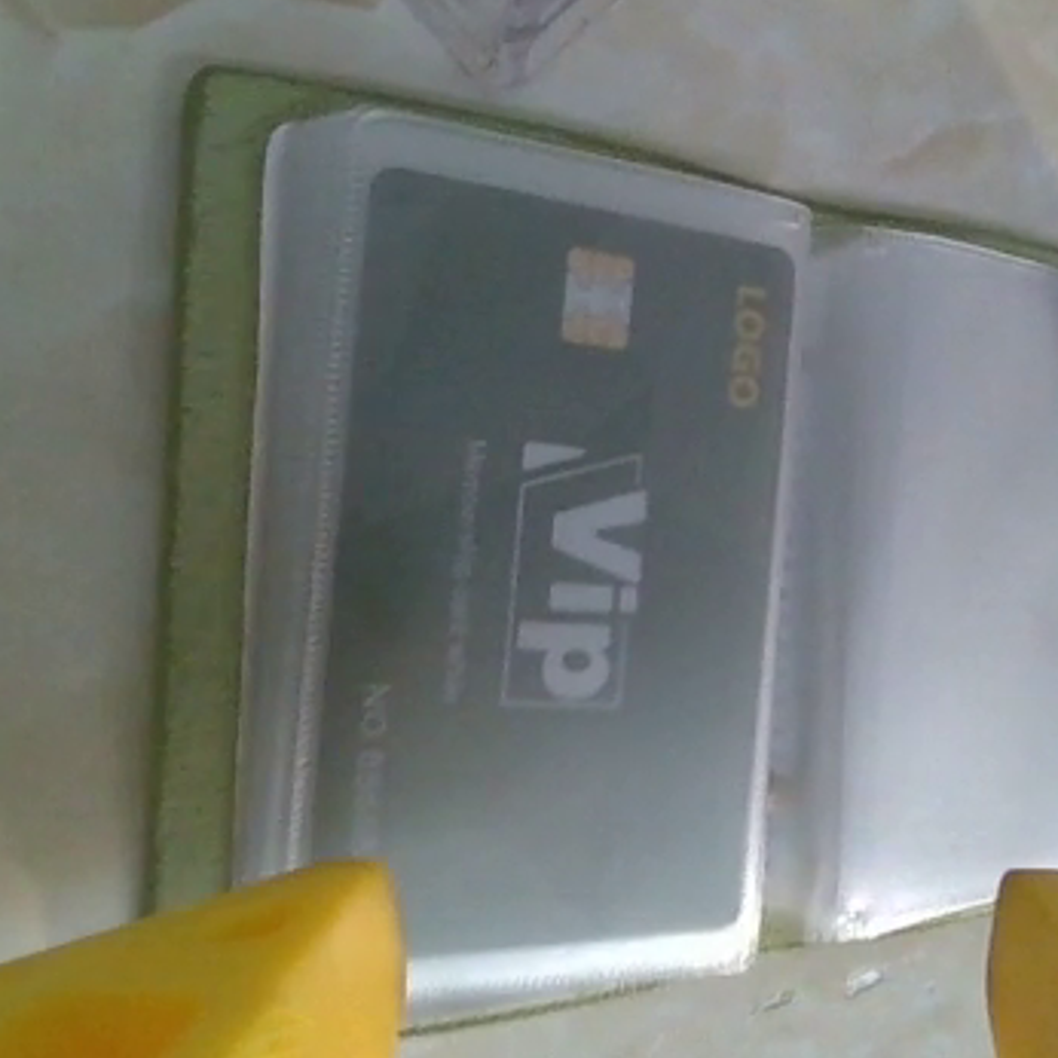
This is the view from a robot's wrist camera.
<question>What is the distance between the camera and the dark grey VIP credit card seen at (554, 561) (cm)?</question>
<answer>13.8 cm.</answer>
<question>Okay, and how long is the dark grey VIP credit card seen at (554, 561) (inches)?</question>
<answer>3.4 in.</answer>
